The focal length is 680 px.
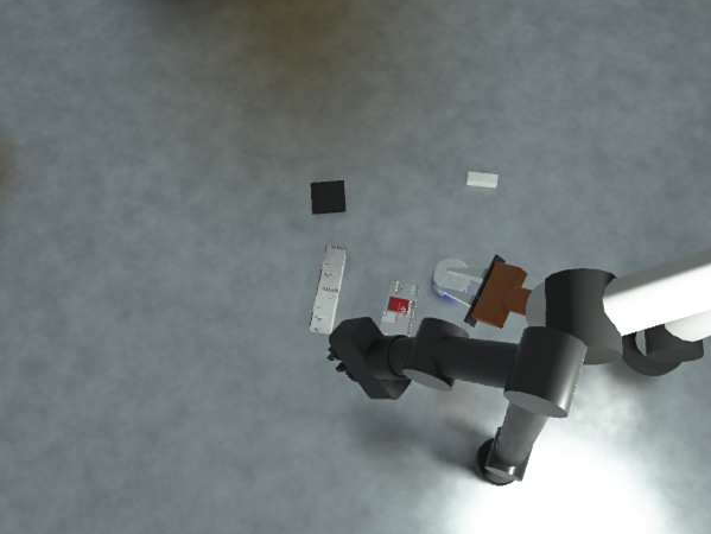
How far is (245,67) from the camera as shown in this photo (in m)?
1.766

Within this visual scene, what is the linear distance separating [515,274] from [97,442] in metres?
0.931

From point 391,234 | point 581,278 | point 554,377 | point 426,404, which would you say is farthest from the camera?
point 391,234

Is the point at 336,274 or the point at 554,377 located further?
the point at 336,274

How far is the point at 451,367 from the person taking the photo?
84.6 cm

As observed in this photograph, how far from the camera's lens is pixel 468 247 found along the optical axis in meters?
1.553

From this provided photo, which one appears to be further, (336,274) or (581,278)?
(336,274)

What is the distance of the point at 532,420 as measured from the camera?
0.842 metres

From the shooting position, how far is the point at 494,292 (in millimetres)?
1081

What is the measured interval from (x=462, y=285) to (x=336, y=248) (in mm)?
291

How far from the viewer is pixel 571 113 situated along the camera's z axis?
1.678 metres

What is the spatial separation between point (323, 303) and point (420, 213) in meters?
0.323

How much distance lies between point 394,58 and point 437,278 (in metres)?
0.632

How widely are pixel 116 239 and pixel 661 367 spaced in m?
1.237

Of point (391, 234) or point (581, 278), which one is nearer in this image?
point (581, 278)

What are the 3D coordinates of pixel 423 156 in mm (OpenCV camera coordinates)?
(165, -270, 1647)

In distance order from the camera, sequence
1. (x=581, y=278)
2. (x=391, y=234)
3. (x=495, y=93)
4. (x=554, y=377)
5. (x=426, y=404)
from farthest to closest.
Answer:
(x=495, y=93) > (x=391, y=234) > (x=426, y=404) > (x=581, y=278) > (x=554, y=377)

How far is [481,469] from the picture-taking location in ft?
4.386

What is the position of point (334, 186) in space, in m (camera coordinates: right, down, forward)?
(-0.051, -0.190, 1.613)

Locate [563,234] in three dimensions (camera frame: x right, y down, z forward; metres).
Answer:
(0.478, -0.075, 1.557)

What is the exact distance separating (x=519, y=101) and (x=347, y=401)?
86.2 cm

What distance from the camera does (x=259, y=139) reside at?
1.682m

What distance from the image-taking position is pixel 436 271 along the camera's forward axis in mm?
1496
